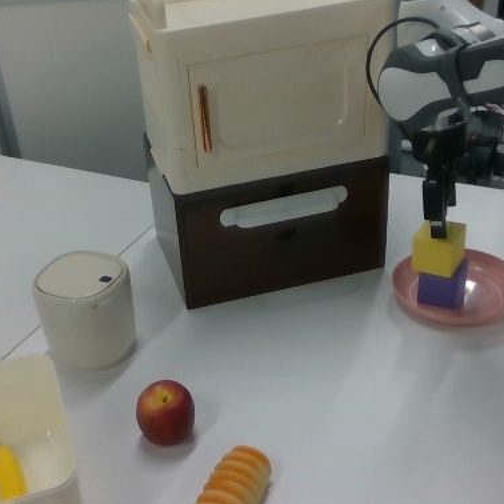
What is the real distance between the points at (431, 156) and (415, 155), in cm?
2.9
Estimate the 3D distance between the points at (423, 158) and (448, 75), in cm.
25.8
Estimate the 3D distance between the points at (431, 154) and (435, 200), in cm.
6.5
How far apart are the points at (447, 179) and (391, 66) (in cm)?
25.3
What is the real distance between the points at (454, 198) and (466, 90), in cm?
38.6
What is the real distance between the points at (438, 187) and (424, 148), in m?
0.058
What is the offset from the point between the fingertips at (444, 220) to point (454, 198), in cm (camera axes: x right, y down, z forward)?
2.1, -3.6, 2.2
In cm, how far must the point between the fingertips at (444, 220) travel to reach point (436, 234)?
5.7
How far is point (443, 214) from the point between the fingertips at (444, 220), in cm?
8.8
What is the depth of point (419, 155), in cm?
114.6
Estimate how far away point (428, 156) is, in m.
1.135
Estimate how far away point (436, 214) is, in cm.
114.1
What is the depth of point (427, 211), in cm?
114.2
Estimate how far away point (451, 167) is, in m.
1.179
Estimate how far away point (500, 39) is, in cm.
83.3
